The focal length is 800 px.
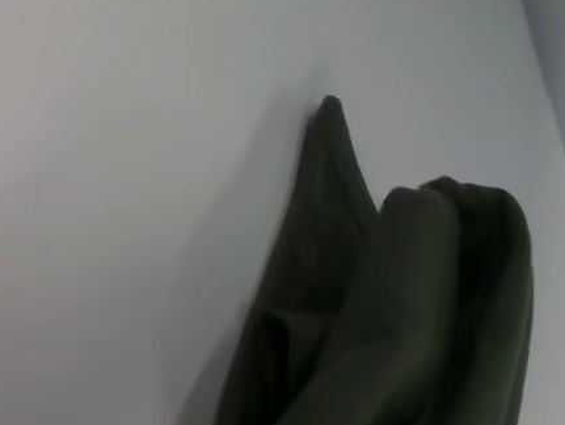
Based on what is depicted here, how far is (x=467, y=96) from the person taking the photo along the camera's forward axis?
0.557 metres

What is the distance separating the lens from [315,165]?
290 mm

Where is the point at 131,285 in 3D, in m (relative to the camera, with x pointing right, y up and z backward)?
(-0.036, -0.017, -0.186)

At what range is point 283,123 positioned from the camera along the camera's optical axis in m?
0.284

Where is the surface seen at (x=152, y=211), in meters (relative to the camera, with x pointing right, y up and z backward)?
(-0.033, 0.000, -0.200)

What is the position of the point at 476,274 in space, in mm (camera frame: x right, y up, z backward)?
(54, -18, -229)

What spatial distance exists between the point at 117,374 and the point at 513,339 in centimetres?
10.9

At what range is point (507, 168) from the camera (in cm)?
63.6

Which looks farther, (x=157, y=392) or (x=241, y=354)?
(x=241, y=354)

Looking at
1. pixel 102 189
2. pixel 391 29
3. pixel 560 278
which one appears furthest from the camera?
pixel 560 278

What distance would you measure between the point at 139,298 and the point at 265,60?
0.122 meters

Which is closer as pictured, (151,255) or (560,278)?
(151,255)

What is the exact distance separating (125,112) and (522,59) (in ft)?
2.219

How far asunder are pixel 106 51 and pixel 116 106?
0.014m

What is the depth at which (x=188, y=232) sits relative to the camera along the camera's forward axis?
213 mm

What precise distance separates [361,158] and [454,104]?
19.8 centimetres

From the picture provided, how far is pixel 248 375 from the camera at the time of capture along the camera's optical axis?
0.216 metres

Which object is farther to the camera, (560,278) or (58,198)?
(560,278)

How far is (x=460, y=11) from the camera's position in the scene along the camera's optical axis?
59.5 cm

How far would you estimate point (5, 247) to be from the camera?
0.153 metres

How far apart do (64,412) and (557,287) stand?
2.095 feet

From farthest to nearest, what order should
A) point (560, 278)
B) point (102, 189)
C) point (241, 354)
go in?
point (560, 278), point (241, 354), point (102, 189)

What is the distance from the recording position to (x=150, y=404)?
0.183 m
